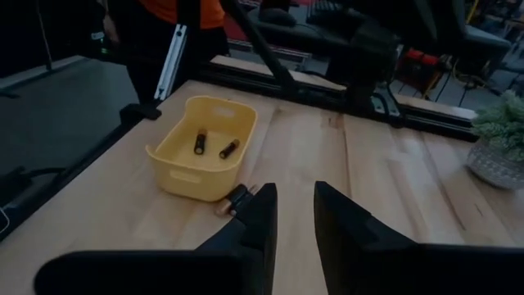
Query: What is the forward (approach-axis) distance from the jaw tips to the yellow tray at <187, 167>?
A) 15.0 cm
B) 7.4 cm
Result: A
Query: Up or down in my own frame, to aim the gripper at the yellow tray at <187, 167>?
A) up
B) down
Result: B
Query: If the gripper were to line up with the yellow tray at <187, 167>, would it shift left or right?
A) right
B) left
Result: B
